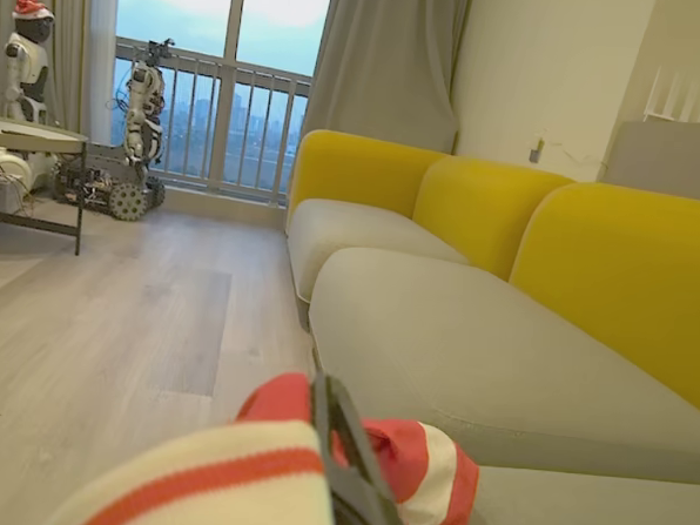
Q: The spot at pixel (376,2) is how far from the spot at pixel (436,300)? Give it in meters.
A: 2.84 metres
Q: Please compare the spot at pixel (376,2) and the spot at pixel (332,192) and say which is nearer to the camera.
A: the spot at pixel (332,192)
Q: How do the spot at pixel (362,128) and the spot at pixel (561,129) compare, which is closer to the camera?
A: the spot at pixel (561,129)
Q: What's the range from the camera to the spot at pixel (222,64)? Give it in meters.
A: 3.84 metres
